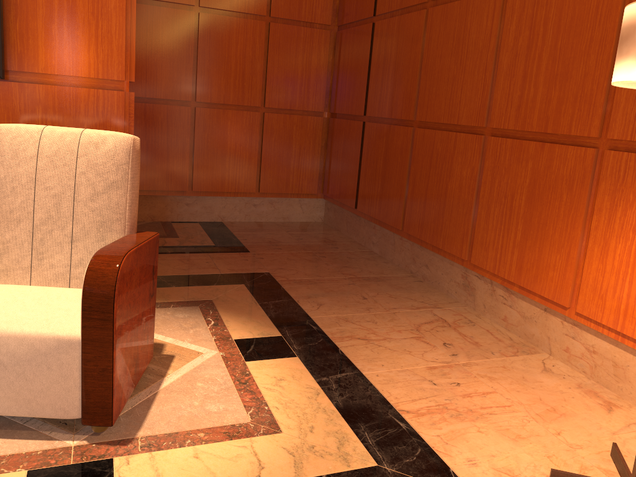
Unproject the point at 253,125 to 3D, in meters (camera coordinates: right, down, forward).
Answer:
(-0.59, -0.84, 5.08)

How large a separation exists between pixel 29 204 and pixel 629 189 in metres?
2.40

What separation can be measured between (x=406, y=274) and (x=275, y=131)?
200cm

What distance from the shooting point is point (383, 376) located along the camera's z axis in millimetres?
2392

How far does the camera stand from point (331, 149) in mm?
5265

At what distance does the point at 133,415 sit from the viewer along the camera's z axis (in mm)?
1950

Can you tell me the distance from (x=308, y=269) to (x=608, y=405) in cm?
208

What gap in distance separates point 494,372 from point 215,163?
10.8 feet

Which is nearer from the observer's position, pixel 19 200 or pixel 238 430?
pixel 238 430

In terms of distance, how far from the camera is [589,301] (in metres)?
2.48

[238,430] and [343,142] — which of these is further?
[343,142]

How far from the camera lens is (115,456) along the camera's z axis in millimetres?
1722

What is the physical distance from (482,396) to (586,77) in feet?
4.92

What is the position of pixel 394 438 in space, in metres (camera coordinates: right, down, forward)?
(0.27, 0.78, 1.94)

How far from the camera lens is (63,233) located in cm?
208

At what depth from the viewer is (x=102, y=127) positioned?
102 inches

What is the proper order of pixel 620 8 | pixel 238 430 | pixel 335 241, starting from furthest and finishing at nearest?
pixel 335 241
pixel 620 8
pixel 238 430

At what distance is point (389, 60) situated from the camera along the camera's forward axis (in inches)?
167

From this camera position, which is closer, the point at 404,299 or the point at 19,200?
the point at 19,200

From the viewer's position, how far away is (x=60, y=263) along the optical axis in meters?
2.09

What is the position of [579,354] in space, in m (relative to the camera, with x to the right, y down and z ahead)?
(1.23, 0.65, 2.60)

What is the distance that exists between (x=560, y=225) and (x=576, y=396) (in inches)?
30.9

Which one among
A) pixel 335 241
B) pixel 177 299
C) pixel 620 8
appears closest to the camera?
pixel 620 8
